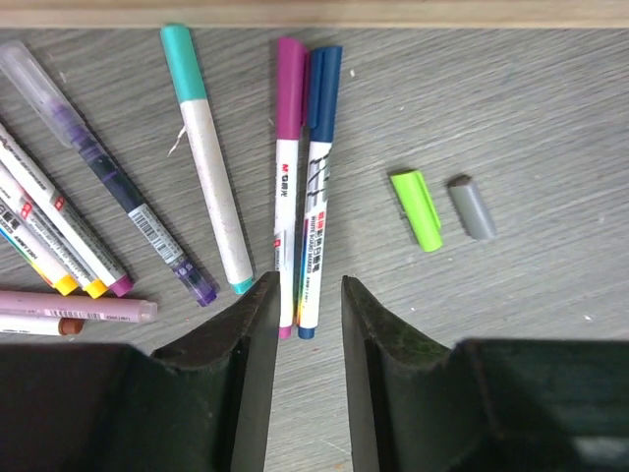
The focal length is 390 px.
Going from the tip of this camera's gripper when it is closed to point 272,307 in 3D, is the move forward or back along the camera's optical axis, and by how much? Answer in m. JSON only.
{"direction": "back", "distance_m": 0.034}

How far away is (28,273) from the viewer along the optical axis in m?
0.195

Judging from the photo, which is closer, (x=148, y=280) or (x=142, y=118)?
(x=142, y=118)

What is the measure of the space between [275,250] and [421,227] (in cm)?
7.1

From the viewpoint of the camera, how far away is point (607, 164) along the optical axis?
0.618ft

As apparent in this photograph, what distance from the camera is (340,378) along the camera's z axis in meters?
0.217

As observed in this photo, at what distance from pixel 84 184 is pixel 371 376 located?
0.178m

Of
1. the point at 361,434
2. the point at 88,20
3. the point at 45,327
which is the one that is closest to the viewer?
the point at 361,434

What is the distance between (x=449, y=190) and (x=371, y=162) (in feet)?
0.131

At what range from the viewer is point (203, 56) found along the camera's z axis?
0.558 ft

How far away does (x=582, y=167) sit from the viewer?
188mm

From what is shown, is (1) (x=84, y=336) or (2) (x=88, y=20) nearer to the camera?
(2) (x=88, y=20)

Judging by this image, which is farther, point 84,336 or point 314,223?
point 84,336

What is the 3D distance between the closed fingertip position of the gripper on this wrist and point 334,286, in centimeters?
5.4

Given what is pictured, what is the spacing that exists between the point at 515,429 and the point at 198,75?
174 mm

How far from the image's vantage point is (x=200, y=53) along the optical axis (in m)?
0.170

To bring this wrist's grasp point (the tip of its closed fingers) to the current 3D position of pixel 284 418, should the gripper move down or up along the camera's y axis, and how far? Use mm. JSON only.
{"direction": "down", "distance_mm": 89}

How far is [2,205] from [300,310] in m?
0.149

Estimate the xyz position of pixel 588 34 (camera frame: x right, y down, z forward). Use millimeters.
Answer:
(123, -91, 172)

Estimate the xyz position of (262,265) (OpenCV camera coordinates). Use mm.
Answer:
(-27, 14, 198)

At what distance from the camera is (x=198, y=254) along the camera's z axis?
0.639 ft

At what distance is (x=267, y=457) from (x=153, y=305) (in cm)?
11.7

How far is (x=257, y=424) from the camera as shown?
91mm

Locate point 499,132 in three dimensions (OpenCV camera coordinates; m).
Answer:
(0.088, -0.050, 0.183)

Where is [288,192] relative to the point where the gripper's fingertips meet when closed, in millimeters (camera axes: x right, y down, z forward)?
(-10, -37, 27)

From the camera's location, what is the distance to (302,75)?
165mm

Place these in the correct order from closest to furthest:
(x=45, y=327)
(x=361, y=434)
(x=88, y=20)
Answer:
1. (x=361, y=434)
2. (x=88, y=20)
3. (x=45, y=327)
